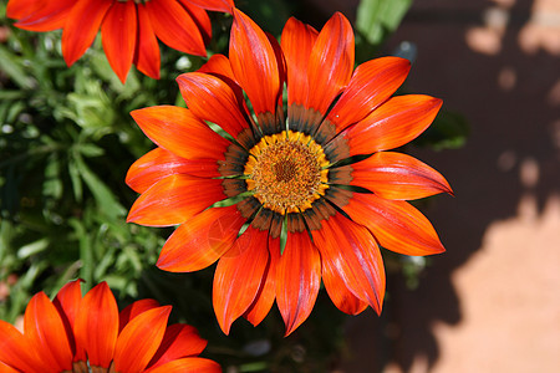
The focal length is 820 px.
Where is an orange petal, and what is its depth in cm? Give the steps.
Position in the image: (239, 277)
Endpoints: (220, 327), (259, 230)
Size in pixels = √((259 − 220)² + (327 − 230)²) = 105 px
Actual size ≈ 2.5 cm
Distance = focal length × actual size ÷ size in pixels = 820 × 2.5 ÷ 105 = 19.5 cm
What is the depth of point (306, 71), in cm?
21.1
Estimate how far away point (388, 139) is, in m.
0.206
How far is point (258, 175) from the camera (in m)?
0.235
